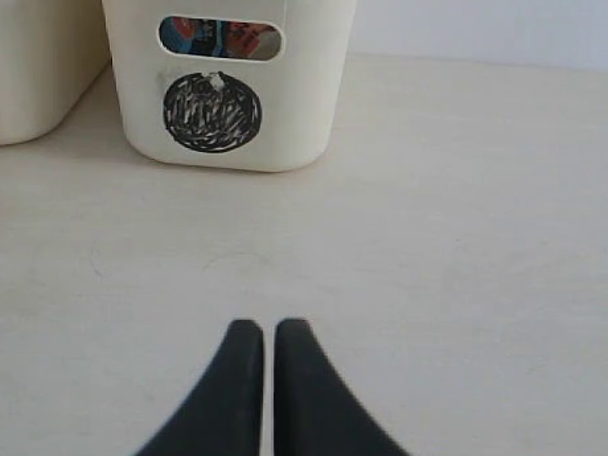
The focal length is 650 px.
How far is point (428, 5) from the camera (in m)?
0.627
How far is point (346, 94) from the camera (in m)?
0.588
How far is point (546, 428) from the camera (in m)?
0.316
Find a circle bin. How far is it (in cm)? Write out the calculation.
Position in the image: (286, 93)
Opposite edges: (110, 36), (348, 36)
Apparent size = 348 - 110 = 238 px
Real size ≈ 15.5 cm
Depth = focal length * real size / apparent size = 650 * 15.5 / 238 = 42.3 cm
